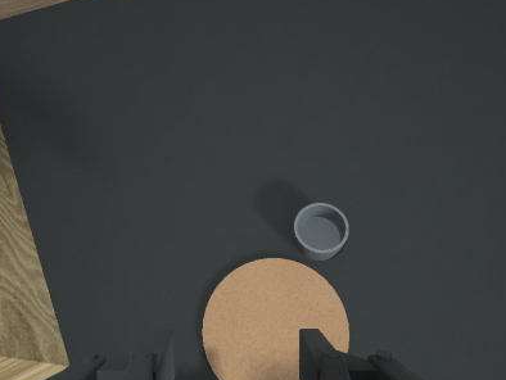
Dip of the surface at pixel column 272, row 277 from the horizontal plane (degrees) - 0°
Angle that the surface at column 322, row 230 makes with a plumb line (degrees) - 90°
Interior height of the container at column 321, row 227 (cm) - 1.6cm
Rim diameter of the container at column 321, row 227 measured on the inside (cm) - 3.1cm
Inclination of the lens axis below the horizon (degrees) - 62°
